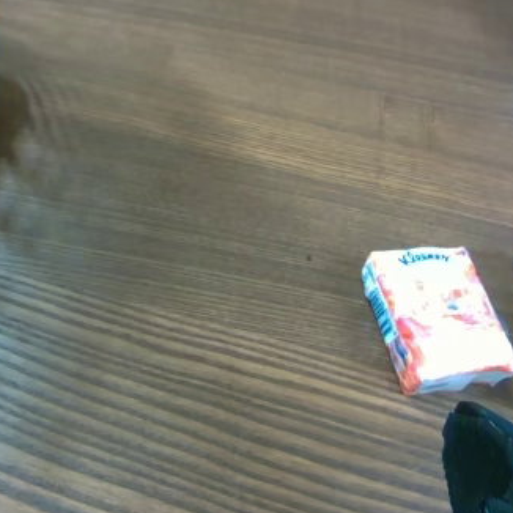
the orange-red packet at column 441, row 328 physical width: 53 millimetres
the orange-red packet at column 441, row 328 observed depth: 244 millimetres
